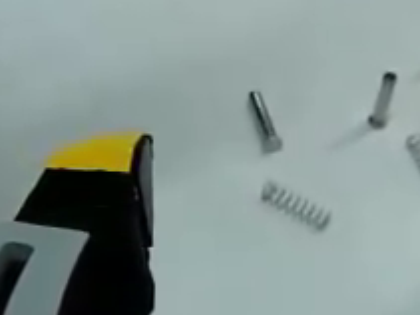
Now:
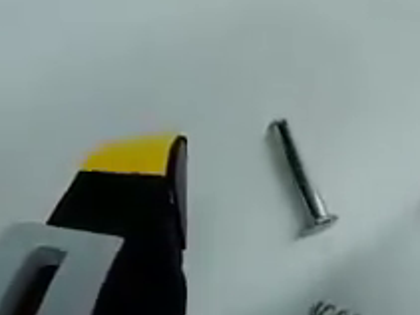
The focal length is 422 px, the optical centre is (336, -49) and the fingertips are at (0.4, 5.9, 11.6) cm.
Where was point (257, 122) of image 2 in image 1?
[241, 100]
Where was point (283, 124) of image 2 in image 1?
[255, 93]
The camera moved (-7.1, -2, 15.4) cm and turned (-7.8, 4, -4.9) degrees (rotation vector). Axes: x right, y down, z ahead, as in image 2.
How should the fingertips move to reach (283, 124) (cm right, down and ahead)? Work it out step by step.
Same point in image 1: (255, 93)
Lens distortion: large, but it mostly cancels out here
Corrected for the turn = (255, 93) rotated by (7.8, -4, 4.9) degrees = (218, 25)
Disparity in y = 25 - 124 = -99 px
Pixels from centre = 25 - (-49) = 74 px
Depth = (focal length · move down - pixels from centre · move ahead) / disparity = (422 · (-2) - 74 · 15.4) / (-99) = (-844 - 1139.6) / (-99) = -1983.6 / (-99) = 20.0 cm
Right of the camera ≈ -2.7 cm
Down from the camera ≈ 8.7 cm
Offset = (right, down, depth) - fingertips = (-2.7, 8.7, 20.0) - (0.4, 5.9, 11.6) = (-3.1, 2.8, 8.4) cm
Would closing now pinch that exact spot? no
